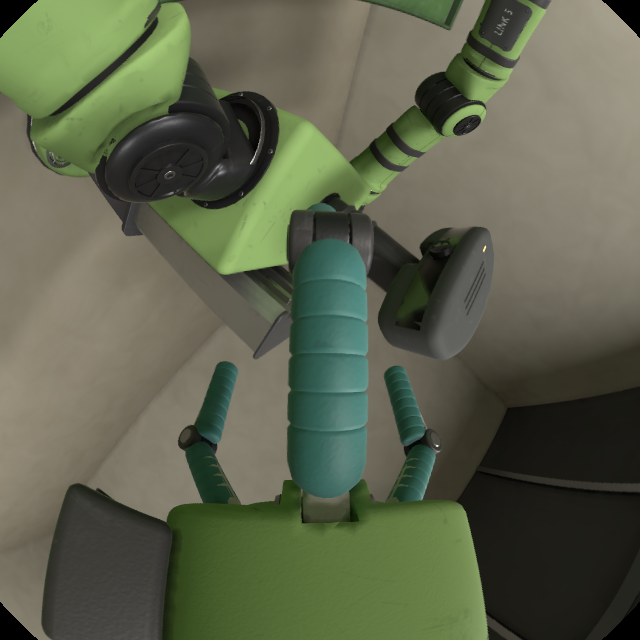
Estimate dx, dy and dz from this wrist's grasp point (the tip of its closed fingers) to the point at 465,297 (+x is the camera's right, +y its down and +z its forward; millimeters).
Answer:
(137, -27, 80)

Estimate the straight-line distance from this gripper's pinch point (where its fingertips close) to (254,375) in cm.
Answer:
315.0

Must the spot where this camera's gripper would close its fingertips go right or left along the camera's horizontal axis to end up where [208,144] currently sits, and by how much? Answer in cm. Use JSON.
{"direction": "left", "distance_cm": 6.6}

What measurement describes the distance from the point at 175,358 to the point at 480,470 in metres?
4.418

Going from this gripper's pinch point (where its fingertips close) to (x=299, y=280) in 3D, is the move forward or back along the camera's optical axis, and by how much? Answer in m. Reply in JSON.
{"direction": "back", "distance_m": 0.087}

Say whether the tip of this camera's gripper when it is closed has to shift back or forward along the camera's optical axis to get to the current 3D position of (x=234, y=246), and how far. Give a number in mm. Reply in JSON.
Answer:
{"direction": "forward", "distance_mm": 83}

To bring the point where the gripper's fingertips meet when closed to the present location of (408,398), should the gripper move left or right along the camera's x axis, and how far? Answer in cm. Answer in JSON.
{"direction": "right", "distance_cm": 5.0}

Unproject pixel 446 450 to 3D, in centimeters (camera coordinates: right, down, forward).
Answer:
(182.1, 187.8, 306.3)

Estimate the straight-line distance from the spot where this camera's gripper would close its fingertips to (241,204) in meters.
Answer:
0.139

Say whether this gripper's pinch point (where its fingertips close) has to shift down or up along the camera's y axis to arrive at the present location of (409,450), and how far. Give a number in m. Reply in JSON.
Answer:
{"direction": "down", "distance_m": 0.059}

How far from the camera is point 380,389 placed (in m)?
3.245

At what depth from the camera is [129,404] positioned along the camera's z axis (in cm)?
231.1

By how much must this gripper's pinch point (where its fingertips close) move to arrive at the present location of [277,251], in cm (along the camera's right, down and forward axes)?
(-4.5, -8.5, 15.4)

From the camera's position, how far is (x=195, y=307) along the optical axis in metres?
2.393

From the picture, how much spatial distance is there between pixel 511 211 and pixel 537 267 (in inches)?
22.72

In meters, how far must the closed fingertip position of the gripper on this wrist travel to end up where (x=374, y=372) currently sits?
3.332

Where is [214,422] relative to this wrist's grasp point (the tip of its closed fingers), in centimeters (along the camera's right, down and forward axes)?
(-4.7, 4.3, -2.2)

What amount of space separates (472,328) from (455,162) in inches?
82.70

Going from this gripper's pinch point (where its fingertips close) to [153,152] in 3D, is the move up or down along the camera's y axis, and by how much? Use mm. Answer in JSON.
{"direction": "up", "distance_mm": 98}

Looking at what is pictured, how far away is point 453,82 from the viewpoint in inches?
8.02
